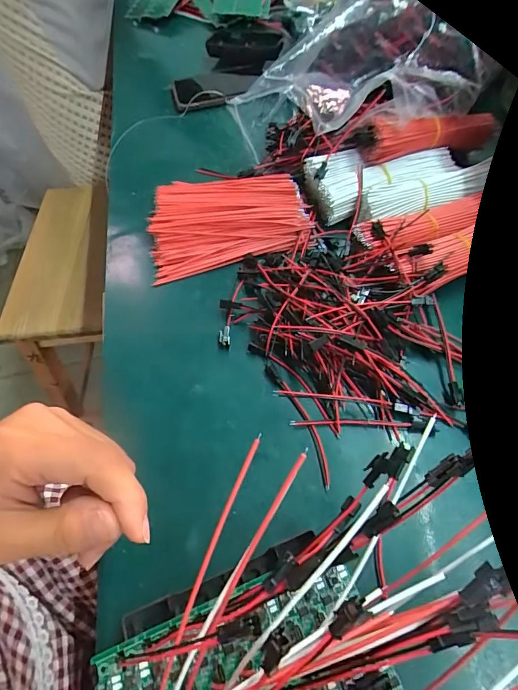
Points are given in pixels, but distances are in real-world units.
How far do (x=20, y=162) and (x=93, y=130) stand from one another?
25.26 inches

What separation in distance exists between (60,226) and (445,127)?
69.9cm

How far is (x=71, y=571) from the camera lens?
1.062 feet

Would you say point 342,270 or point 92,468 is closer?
point 92,468

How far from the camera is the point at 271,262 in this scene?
1.178 ft

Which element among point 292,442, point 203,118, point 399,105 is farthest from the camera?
point 203,118

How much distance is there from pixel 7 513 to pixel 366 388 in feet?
0.76

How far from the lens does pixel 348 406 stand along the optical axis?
306 millimetres

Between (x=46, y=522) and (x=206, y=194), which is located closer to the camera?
(x=46, y=522)

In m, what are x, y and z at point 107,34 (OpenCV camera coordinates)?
(-0.260, -0.535, 0.695)

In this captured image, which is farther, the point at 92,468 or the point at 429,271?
the point at 429,271

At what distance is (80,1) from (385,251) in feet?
2.23

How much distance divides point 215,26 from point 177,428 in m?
0.63

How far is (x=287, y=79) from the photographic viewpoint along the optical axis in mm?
374

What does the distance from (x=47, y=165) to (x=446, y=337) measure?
1327 millimetres

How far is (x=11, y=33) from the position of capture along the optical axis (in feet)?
2.17

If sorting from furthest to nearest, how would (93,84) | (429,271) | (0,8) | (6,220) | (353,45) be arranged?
(6,220) → (93,84) → (0,8) → (353,45) → (429,271)

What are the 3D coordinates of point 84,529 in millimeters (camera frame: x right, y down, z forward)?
(-75, 79, 172)

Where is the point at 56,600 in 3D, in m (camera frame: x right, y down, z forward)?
(-0.164, 0.207, 0.327)

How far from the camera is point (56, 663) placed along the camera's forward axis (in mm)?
296

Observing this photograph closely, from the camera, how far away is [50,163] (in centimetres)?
122.5

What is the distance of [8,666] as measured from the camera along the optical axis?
0.26 metres

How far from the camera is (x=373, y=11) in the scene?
0.39 metres
